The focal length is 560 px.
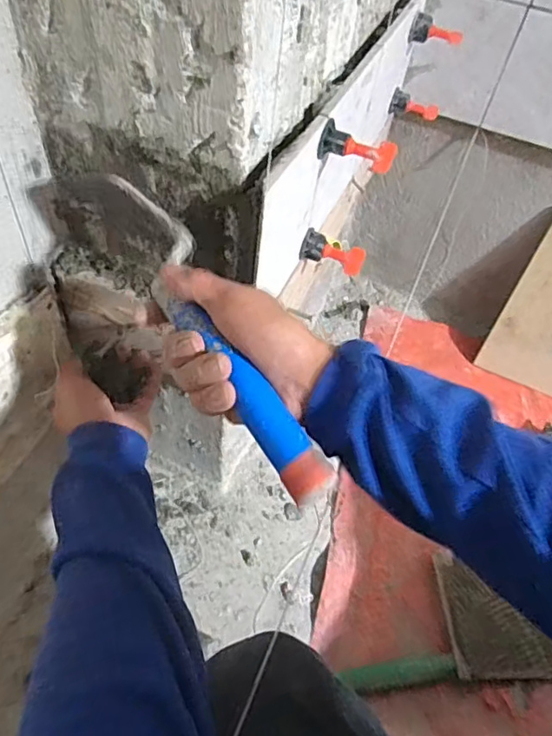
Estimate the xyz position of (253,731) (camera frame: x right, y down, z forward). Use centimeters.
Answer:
(-1.5, 24.1, 38.5)

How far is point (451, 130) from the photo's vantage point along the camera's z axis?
2.479ft

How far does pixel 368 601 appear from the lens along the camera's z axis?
73.2 centimetres

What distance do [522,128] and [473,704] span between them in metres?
0.703

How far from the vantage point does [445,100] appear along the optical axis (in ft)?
2.340

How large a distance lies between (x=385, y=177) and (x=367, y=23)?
1.170 feet

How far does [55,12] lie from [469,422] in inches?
13.97

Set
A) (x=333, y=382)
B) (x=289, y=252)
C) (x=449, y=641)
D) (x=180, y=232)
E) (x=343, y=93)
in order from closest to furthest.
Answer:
(x=333, y=382) → (x=180, y=232) → (x=343, y=93) → (x=289, y=252) → (x=449, y=641)

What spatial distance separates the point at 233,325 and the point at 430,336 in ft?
2.384

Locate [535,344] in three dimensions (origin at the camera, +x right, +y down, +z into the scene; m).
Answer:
(0.419, -0.040, 0.908)

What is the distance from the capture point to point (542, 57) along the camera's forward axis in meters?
0.653

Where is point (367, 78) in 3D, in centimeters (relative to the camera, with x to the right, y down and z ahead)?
(8.5, -27.0, 50.9)

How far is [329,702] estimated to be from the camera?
40.3 cm

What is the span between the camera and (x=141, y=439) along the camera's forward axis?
0.453 meters

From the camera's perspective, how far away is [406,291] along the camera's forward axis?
1003mm

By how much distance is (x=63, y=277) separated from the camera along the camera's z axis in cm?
50.8

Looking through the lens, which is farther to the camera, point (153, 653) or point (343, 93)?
point (343, 93)

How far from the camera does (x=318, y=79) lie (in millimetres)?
441

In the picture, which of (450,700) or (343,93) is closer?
(343,93)

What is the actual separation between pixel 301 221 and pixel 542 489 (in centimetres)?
29.7

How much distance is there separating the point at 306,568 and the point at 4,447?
0.418m

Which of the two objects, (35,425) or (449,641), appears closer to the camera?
(35,425)

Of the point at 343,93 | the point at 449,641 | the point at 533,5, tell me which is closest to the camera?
the point at 343,93
